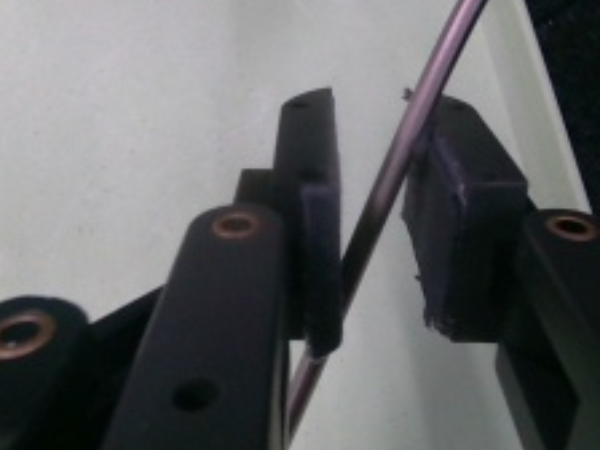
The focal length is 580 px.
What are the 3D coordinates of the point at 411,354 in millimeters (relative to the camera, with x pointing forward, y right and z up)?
(155, 30, -34)

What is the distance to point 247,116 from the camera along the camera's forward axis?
173 mm

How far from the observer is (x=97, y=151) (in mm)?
176

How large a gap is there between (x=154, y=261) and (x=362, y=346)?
6.3cm

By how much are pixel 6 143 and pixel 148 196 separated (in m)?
0.05

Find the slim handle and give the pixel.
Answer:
(435, 62)

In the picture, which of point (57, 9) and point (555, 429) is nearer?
point (555, 429)

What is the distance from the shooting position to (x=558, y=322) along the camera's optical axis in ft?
0.22

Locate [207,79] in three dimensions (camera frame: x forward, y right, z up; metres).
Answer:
(0.177, -0.028, 0.044)

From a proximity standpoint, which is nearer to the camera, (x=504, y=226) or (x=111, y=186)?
(x=504, y=226)

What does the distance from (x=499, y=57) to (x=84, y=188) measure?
12.8 cm

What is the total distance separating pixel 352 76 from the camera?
0.564ft

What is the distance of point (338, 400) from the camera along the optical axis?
154 millimetres

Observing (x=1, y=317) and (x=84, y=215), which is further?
(x=84, y=215)

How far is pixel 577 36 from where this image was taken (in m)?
0.17

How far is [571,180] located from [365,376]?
74 mm

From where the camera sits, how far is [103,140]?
0.18m

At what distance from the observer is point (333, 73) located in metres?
0.17
